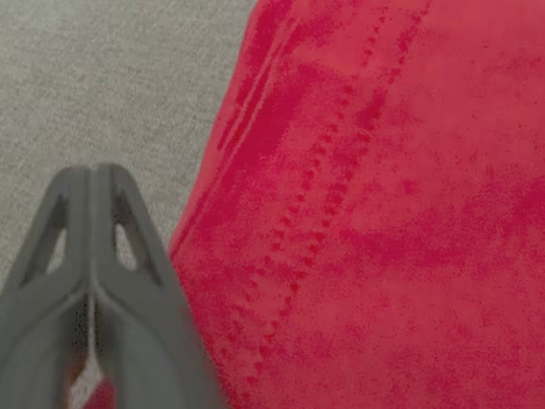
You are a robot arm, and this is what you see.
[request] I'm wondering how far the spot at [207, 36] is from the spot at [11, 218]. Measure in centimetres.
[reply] 9.3 centimetres
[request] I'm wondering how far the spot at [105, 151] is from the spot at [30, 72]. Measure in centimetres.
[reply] 6.6 centimetres
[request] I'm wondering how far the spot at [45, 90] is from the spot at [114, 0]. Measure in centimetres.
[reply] 5.8 centimetres
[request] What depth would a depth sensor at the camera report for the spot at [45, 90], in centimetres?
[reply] 22.1 centimetres
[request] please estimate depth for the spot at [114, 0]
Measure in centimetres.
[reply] 25.8 centimetres
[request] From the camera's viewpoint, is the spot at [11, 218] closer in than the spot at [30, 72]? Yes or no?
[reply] Yes
